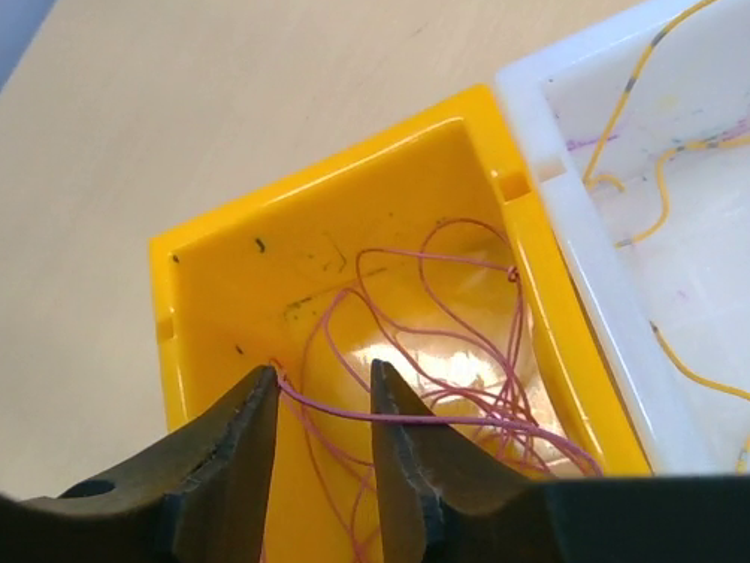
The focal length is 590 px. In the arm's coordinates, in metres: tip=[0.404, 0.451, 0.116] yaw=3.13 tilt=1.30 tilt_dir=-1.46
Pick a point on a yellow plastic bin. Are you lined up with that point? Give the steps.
Yellow plastic bin: at (245, 275)
Where the gripper would land if lowered vertically: (420, 433)
Error right in the picture ~ -0.046 m
Error up in the picture ~ 0.051 m
Picture right, in the arm's axes = (cos(yaw), sin(yaw)) = (cos(3.13), sin(3.13)) = (-1.000, 0.012)
Picture up, in the arm's axes = (-sin(yaw), cos(yaw)) = (-0.012, -1.000)
Move = error right * picture right + error up * picture up = -0.046 * (-1.000, 0.012) + 0.051 * (-0.012, -1.000) = (0.045, -0.052) m
Goal = tip + move = (0.404, 0.451) + (0.045, -0.052) = (0.449, 0.399) m
Distance to move = sqrt(0.045**2 + (-0.052)**2) = 0.069 m
Lined up (within 0.02 m)? 0.069 >= 0.02, so no
